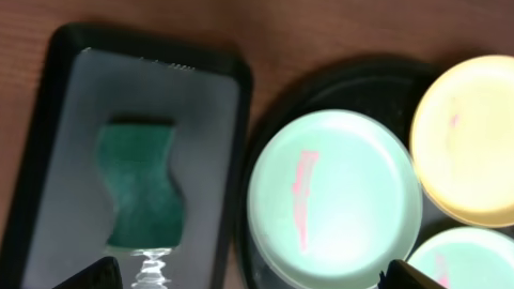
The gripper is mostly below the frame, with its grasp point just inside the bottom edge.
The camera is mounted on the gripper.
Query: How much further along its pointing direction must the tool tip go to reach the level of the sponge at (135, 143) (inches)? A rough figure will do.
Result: ~9 inches.
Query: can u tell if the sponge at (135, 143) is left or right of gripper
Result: Left.
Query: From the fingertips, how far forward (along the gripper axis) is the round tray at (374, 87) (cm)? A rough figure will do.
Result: ~32 centimeters.
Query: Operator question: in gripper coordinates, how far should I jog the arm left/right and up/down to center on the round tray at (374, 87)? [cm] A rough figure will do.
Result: Right by 14 centimeters / down by 3 centimeters.
